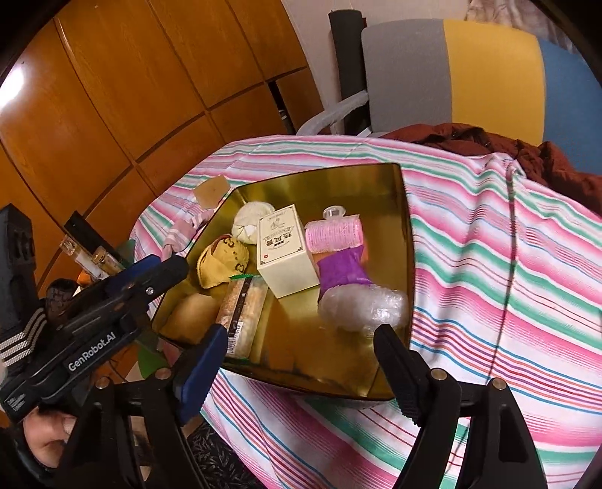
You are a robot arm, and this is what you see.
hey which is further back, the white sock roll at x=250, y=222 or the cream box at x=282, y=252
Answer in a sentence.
Comparing how far the white sock roll at x=250, y=222 and the cream box at x=282, y=252 are from the camera, the farther is the white sock roll.
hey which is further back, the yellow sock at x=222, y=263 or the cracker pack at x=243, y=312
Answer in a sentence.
Comparing how far the yellow sock at x=222, y=263 and the cracker pack at x=243, y=312 are from the camera, the farther is the yellow sock.
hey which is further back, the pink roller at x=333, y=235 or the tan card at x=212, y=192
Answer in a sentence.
Comparing how far the pink roller at x=333, y=235 and the tan card at x=212, y=192 are from the camera, the farther is the tan card.
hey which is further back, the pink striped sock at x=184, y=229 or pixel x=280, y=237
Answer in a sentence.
Comparing how far the pink striped sock at x=184, y=229 and pixel x=280, y=237 are from the camera, the farther is the pink striped sock at x=184, y=229.
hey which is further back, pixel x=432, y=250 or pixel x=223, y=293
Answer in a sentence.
Comparing how far pixel x=432, y=250 and pixel x=223, y=293 are from the camera, the farther is pixel x=223, y=293.
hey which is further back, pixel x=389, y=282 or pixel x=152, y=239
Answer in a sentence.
Comparing how far pixel x=389, y=282 and pixel x=152, y=239 are from the camera, the farther is pixel x=152, y=239.
